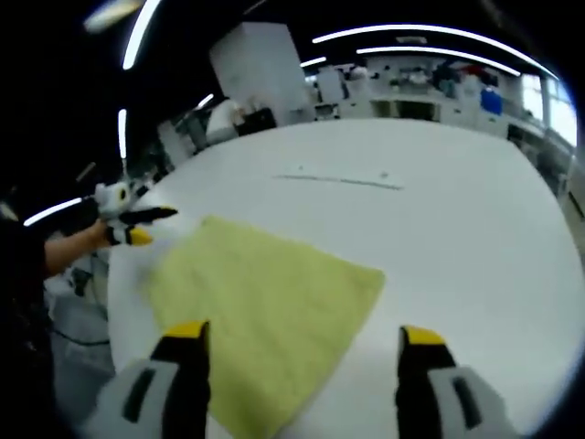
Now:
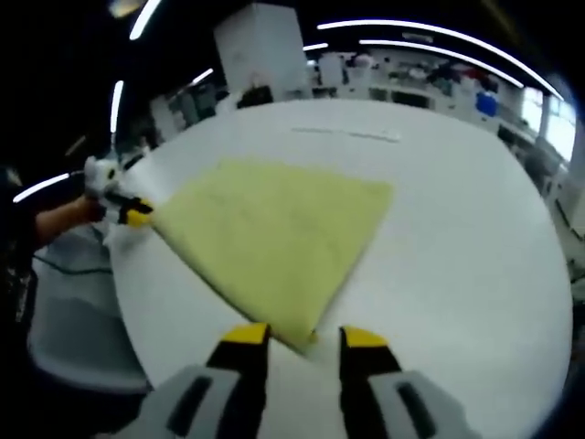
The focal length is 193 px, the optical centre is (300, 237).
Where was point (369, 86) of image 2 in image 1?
[370, 98]
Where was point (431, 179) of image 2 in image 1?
[445, 264]
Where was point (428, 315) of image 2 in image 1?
out of view
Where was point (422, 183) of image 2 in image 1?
[431, 276]
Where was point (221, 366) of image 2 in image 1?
on the gripper
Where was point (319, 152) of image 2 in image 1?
[299, 220]
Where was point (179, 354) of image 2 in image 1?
out of view
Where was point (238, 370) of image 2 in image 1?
on the gripper
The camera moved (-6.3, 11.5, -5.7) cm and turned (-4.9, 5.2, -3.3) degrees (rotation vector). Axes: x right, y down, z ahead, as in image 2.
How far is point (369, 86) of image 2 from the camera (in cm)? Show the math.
In image 1: (370, 98)
Lens distortion: too large to triangulate
Depth by eye ≈ 162.5 cm
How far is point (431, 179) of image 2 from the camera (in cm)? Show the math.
In image 1: (445, 264)
Lens distortion: too large to triangulate
Depth by eye ≈ 24.2 cm
